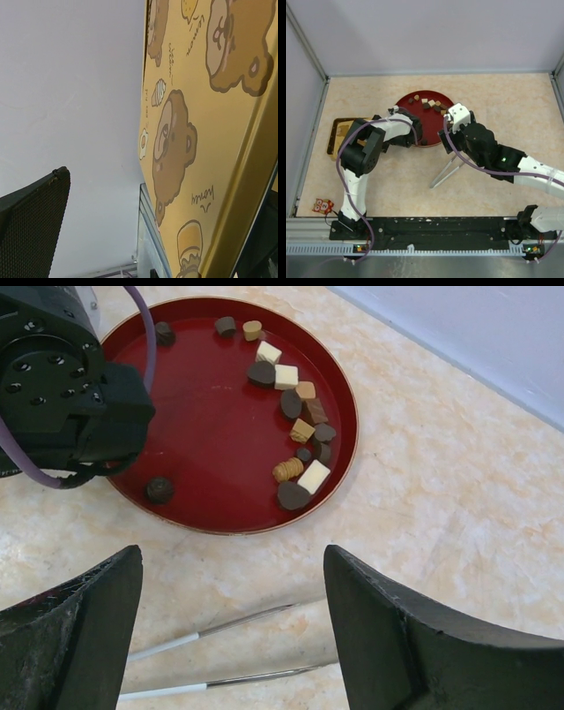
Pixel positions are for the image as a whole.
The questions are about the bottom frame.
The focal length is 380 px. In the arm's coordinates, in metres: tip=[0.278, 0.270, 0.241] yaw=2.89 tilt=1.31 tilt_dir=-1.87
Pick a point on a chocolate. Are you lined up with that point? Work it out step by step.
Chocolate: at (292, 401)
Spot straight below the gripper: (198, 624)
Error right in the picture ≈ 0.094 m
Error up in the picture ≈ 0.241 m
Picture right, in the arm's axes = (cos(yaw), sin(yaw)) = (cos(2.89), sin(2.89)) = (-0.969, 0.249)
Picture up, in the arm's axes = (-sin(yaw), cos(yaw)) = (-0.249, -0.969)
Move = error right × picture right + error up × picture up = 0.094 × (-0.969, 0.249) + 0.241 × (-0.249, -0.969) = (-0.151, -0.210) m
Goal = tip + move = (0.278, 0.270) + (-0.151, -0.210) = (0.127, 0.060) m
Length of the move = √((-0.151)² + (-0.210)²) = 0.259 m
Lined up (within 0.02 m)? 0.259 ≥ 0.02, so no
